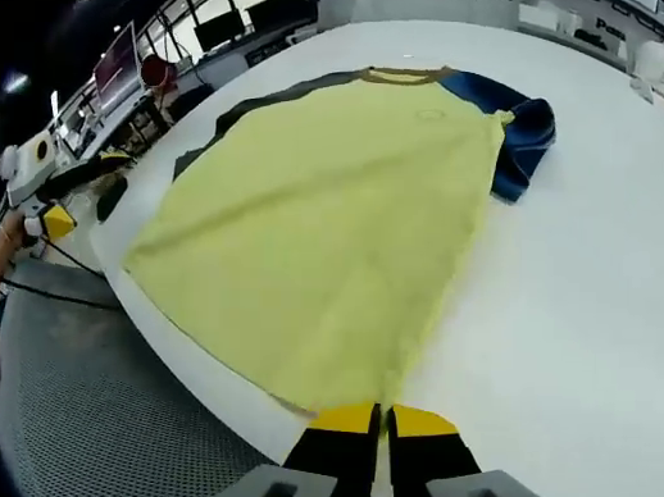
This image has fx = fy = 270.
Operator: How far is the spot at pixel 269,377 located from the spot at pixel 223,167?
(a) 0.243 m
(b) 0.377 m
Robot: a
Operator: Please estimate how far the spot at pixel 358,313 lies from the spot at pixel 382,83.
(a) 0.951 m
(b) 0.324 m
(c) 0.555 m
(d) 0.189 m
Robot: b
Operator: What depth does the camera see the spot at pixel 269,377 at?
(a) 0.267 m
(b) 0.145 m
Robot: b
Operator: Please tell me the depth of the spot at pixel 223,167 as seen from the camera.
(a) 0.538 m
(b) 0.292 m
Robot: b
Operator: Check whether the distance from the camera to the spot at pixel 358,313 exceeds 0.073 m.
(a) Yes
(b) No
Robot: a
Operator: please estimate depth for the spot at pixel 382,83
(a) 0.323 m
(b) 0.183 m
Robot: a
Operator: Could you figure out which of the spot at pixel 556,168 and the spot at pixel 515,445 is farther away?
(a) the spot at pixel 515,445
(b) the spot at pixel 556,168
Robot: b
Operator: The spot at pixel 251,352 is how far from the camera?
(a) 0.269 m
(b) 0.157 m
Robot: b
